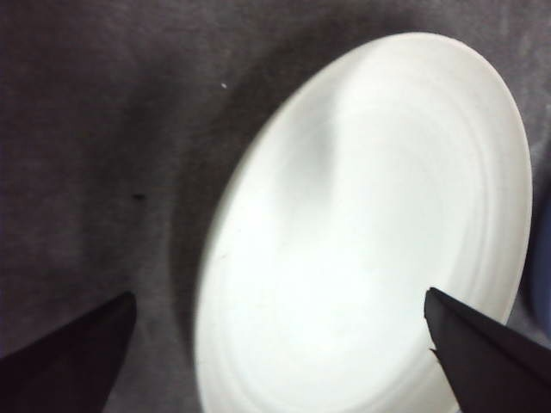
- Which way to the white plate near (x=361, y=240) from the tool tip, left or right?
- Right
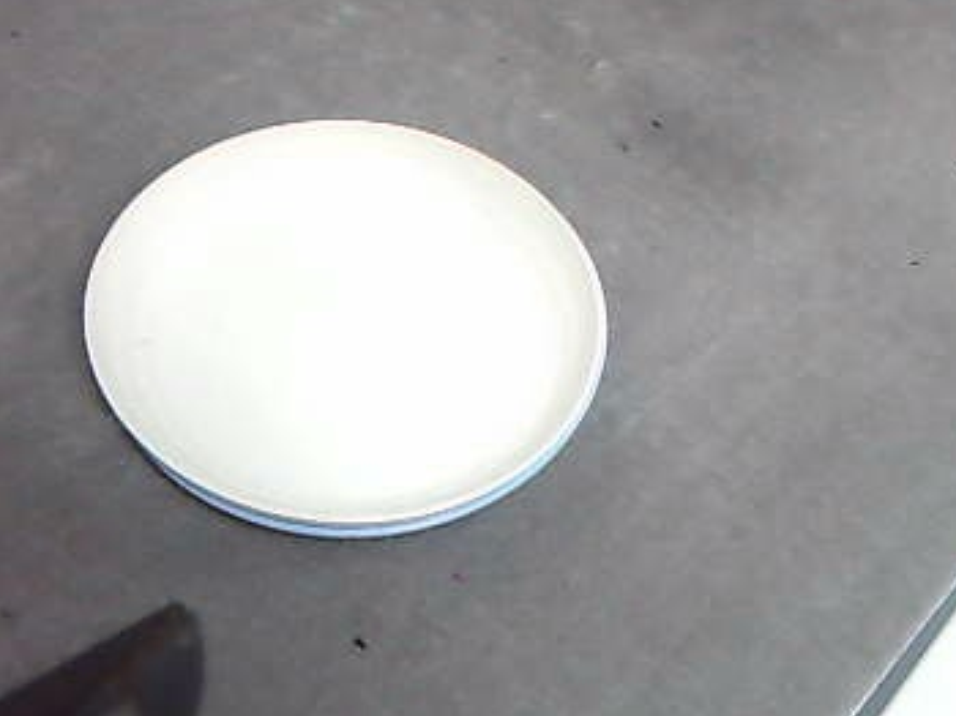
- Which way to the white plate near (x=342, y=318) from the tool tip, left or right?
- Left
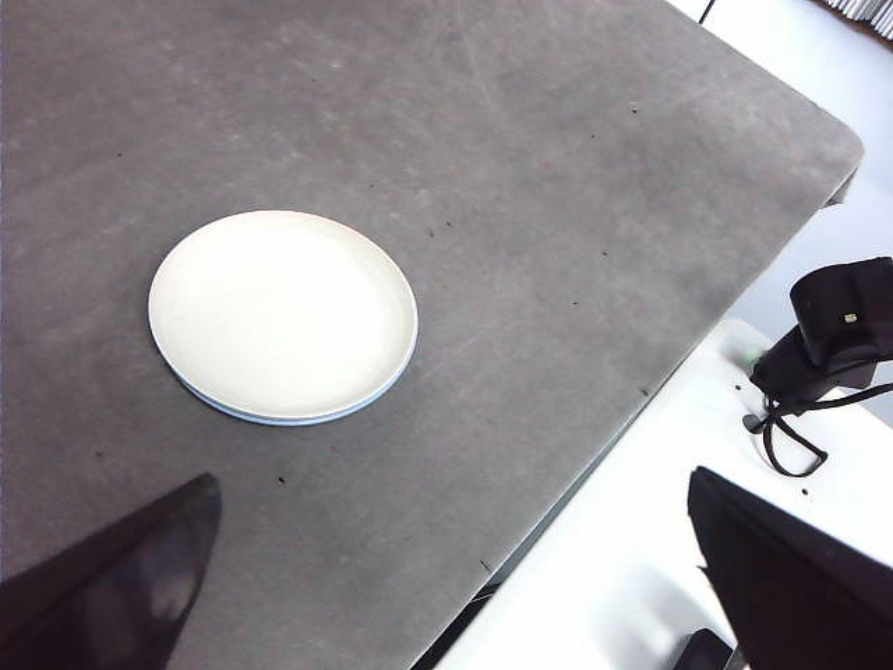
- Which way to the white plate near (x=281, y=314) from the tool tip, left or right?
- Left
